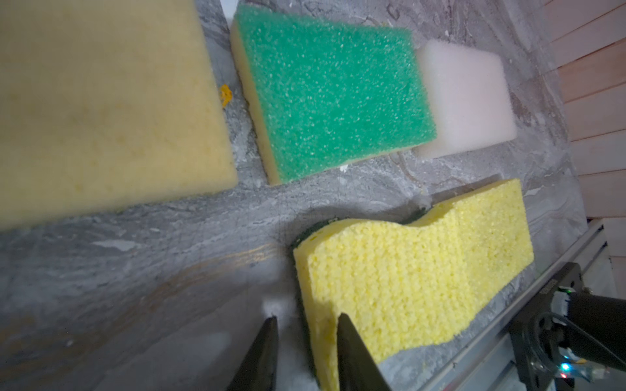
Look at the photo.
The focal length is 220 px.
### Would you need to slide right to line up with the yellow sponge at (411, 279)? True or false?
True.

